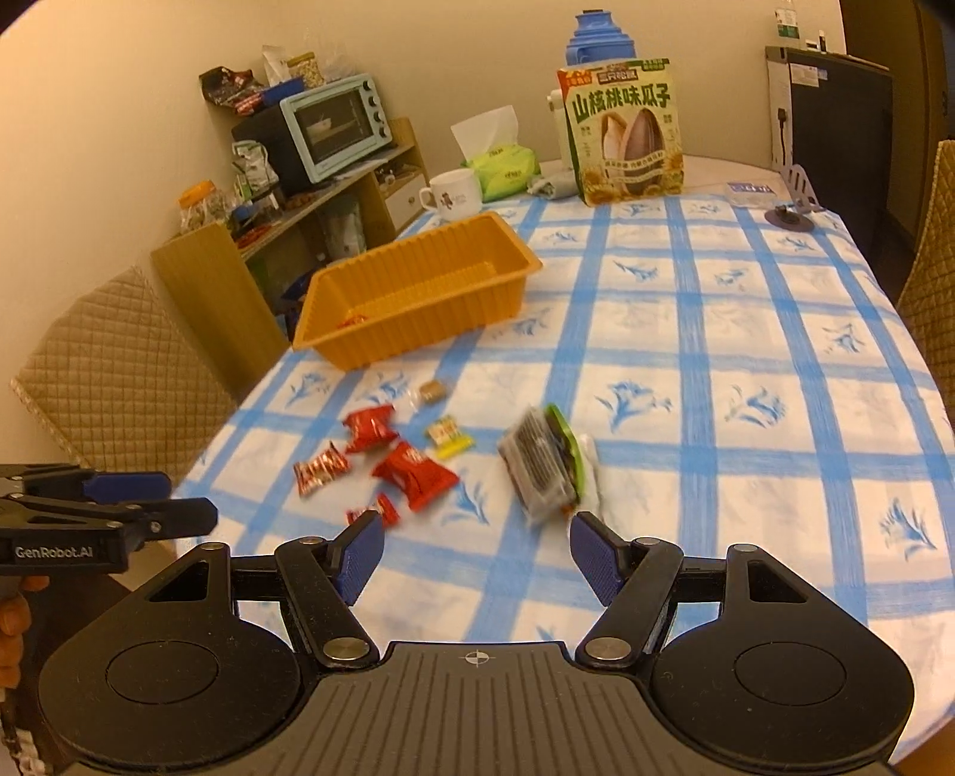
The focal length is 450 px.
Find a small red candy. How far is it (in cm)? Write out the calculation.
Location: (422, 478)
Edges: (390, 453), (437, 496)
Size in the image = sqrt((437 - 390)^2 + (496 - 453)^2) = 64 px
Actual size: about 5.1 cm
Distance = focal length * actual size / size in the image = 450 * 5.1 / 64 = 35.9 cm
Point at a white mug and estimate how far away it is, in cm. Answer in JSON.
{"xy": [455, 192], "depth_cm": 71.5}
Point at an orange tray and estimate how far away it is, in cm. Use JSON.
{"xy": [433, 279], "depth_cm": 60.9}
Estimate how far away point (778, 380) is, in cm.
33.4
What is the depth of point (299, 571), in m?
0.08
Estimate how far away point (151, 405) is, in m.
0.86
